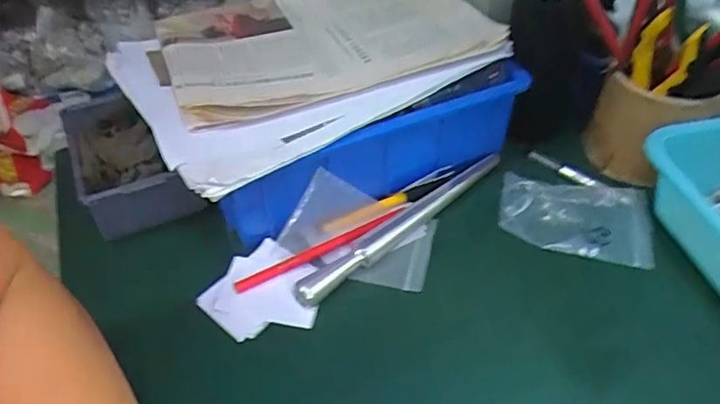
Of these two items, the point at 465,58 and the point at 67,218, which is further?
the point at 67,218

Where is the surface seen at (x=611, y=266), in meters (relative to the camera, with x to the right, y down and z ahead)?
(0.195, 0.050, 0.427)

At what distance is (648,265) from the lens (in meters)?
0.435

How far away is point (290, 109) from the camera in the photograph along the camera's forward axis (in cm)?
45.2

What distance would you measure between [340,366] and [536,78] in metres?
0.299

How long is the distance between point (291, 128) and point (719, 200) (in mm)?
362

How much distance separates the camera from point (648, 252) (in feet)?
1.442

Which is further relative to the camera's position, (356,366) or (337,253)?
(337,253)

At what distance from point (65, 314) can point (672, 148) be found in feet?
1.475

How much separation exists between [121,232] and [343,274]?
212 millimetres

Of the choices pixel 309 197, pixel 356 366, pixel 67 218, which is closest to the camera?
pixel 356 366

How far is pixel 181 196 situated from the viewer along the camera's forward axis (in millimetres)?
458

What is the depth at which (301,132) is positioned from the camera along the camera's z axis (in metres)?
0.429

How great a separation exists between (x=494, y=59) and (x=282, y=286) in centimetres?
25.9

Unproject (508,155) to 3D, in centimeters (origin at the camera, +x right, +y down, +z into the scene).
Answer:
(14.1, -4.4, 52.3)

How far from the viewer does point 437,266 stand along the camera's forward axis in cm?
42.2

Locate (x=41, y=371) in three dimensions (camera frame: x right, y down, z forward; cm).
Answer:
(-15.7, 8.3, 27.1)

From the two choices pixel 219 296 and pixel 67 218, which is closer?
pixel 219 296

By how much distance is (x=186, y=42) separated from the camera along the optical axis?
0.571 metres

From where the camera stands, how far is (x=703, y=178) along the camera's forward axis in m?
0.459

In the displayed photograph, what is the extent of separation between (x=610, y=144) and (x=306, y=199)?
0.902 feet

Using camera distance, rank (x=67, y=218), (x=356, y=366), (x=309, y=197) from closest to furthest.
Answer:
(x=356, y=366) < (x=309, y=197) < (x=67, y=218)

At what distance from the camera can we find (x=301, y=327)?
406mm
